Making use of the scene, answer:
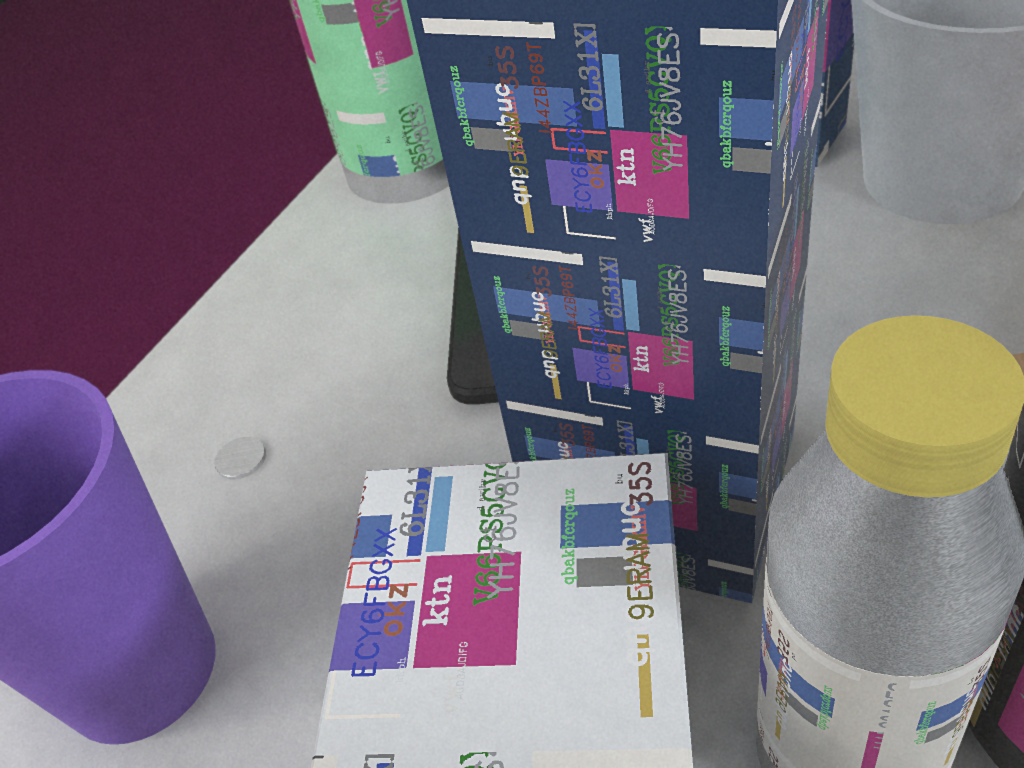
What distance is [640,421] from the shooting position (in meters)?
0.257

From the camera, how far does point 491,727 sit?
0.667 feet

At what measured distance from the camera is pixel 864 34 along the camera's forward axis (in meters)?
0.369

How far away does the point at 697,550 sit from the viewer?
0.947 ft

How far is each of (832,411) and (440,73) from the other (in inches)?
3.96

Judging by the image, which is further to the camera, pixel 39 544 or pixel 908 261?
pixel 908 261

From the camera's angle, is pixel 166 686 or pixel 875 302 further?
pixel 875 302

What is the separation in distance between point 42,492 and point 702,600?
196 millimetres

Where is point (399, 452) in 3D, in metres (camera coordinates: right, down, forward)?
(-0.041, 0.025, 0.362)

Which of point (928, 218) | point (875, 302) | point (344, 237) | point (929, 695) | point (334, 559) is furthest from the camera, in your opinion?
point (344, 237)

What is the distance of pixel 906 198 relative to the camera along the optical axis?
403mm

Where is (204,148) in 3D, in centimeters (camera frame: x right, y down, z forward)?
(-63.9, -49.0, 208.9)

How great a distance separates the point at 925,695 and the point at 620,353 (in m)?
0.098

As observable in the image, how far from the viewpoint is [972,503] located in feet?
0.557

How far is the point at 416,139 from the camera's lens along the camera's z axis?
0.450m

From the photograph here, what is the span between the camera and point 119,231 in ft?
6.292

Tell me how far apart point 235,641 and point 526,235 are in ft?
0.566

